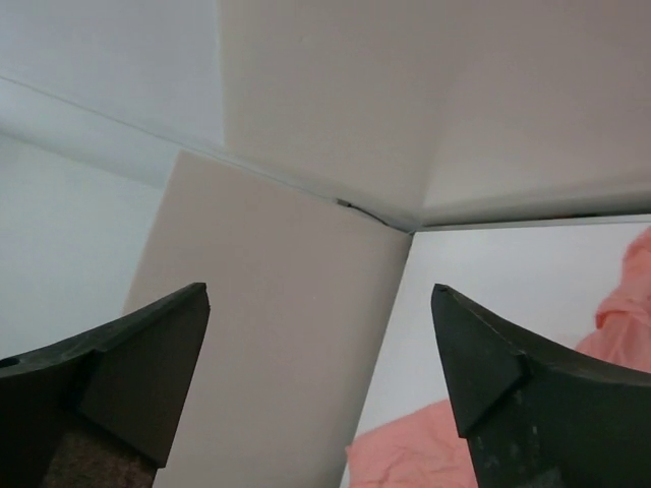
1. What's the distance to the surface at (269, 269) from the camera position?
The surface at (269, 269) has a depth from the camera of 878 millimetres.
2. what is distance of the surface at (521, 337) to the camera
The surface at (521, 337) appears at a camera distance of 93 millimetres.
3. What's the distance from my viewpoint to the surface at (305, 381)?
Along the camera's viewing axis, the surface at (305, 381) is 908 millimetres out.
4. The surface at (511, 147) and the surface at (464, 426): which is further from the camera?
Checking the surface at (511, 147) against the surface at (464, 426), the farther from the camera turns out to be the surface at (511, 147).
5. Between the surface at (162, 112) and the surface at (486, 51), which is nearer the lens?
Measured from the camera, the closer of the surface at (486, 51) and the surface at (162, 112) is the surface at (486, 51).
6. need distance the surface at (464, 426) to the surface at (305, 381)
Measured point to point, the surface at (464, 426) and the surface at (305, 381) are 848 millimetres apart.
